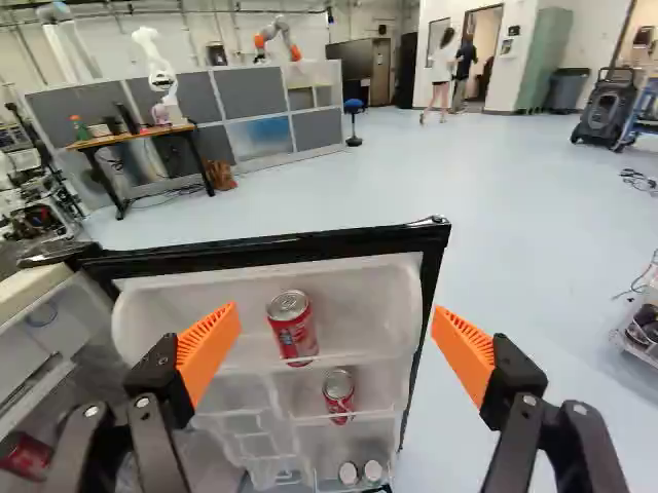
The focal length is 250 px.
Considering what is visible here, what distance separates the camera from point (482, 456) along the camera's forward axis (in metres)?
0.731

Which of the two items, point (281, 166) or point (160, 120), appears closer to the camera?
point (160, 120)

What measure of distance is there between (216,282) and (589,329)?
4.903 ft

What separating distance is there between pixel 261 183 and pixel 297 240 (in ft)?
9.943

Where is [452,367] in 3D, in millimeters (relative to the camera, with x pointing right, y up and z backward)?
(70, -68, -152)

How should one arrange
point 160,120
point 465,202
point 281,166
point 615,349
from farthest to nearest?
point 281,166 > point 160,120 > point 465,202 > point 615,349

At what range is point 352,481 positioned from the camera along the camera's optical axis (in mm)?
571

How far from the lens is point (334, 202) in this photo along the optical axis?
2389mm

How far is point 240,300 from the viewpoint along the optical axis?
339 millimetres

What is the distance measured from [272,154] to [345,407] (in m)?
3.657

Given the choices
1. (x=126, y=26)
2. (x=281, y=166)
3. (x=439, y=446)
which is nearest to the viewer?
(x=439, y=446)

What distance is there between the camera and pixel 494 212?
198.1 centimetres

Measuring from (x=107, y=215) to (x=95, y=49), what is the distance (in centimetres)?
506.8

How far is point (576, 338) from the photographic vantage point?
102.9cm

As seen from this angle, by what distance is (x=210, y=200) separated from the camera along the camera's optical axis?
2676 millimetres

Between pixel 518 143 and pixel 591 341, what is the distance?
3.647m

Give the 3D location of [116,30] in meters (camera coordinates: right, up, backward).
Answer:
(-4.688, 4.801, -4.807)

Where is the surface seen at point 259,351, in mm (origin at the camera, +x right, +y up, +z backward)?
(-120, -140, -366)

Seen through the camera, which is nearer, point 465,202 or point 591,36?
point 465,202

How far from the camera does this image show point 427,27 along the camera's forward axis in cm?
595.6

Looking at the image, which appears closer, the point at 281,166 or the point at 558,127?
the point at 281,166

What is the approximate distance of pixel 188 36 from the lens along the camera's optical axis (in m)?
5.362

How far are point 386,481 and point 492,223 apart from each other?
1.809m
